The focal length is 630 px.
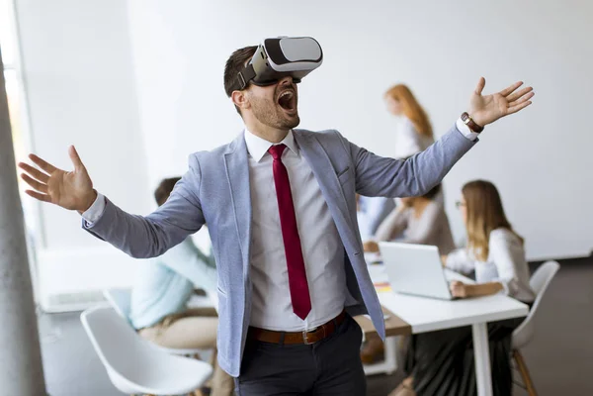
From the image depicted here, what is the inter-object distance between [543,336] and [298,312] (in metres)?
3.24

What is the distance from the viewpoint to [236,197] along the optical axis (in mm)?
1763

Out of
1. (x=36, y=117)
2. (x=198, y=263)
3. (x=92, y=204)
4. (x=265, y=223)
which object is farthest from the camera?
(x=36, y=117)

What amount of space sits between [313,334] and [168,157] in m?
4.44

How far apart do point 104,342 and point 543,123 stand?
15.8 ft

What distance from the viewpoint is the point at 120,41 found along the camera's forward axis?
5.95 meters

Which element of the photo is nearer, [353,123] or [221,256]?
[221,256]

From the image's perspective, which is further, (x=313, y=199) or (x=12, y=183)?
(x=12, y=183)

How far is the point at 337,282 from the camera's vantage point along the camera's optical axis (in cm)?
187

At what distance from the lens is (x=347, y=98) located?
19.8ft

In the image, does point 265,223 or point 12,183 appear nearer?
point 265,223

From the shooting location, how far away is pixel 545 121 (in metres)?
6.15

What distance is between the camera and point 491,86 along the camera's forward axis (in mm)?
6066

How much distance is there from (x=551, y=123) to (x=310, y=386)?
16.8 feet

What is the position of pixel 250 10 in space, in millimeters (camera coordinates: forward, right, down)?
(5852, -426, -1738)

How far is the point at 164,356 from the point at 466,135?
1.95m

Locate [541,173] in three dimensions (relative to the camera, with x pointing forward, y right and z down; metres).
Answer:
(6.21, 2.41, -0.24)

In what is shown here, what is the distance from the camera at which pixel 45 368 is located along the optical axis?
4.67 meters

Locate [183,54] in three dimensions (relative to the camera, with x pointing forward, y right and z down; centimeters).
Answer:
(583, -105, -132)

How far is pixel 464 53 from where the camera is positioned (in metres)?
6.04

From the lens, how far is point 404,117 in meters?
5.35

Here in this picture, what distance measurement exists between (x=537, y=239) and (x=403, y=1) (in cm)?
267

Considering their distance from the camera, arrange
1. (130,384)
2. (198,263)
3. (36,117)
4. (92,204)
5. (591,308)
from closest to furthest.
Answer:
(92,204)
(130,384)
(198,263)
(591,308)
(36,117)
